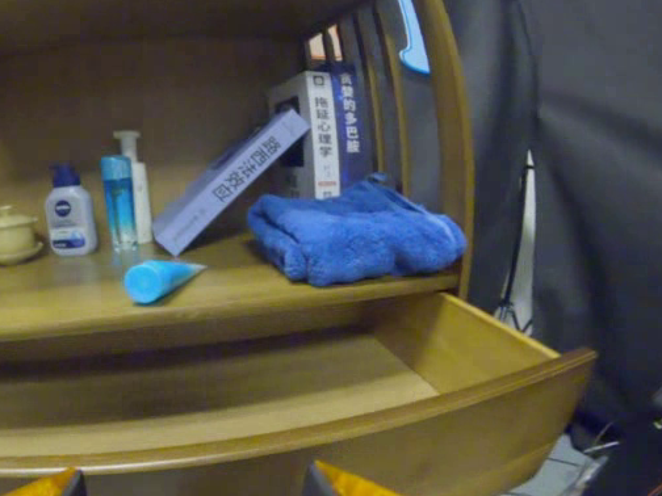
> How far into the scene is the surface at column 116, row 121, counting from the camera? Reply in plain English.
The distance from the camera to the surface at column 116, row 121 comes out to 56.5 centimetres.
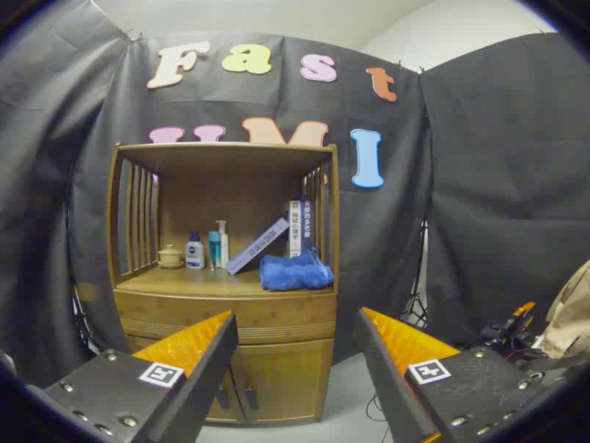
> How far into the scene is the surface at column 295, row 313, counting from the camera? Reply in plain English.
The distance from the camera to the surface at column 295, row 313 comes out to 51.7 centimetres.
